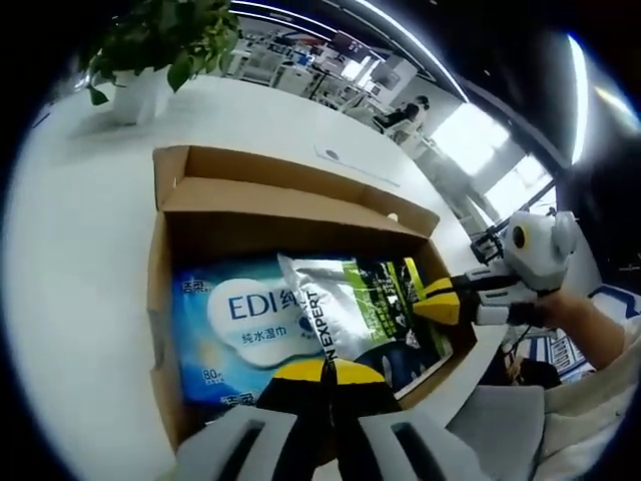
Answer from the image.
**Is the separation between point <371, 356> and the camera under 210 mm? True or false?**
True

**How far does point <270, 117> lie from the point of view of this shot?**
It's roughly 452 mm from the lens.

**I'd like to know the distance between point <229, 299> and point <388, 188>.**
They're about 502 mm apart.

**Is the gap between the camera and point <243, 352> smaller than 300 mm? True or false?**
True

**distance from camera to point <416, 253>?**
About 271 mm.

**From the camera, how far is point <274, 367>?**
Around 134 mm.

